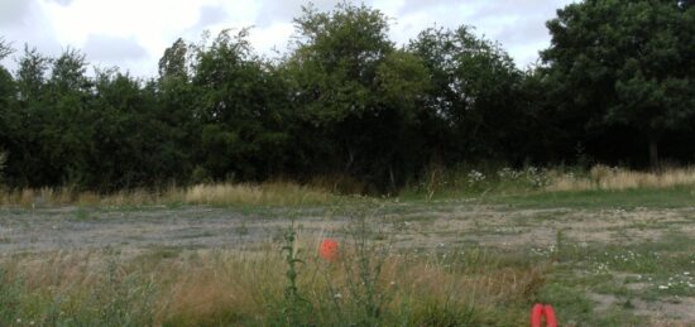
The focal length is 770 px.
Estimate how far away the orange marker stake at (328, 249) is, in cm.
648.8
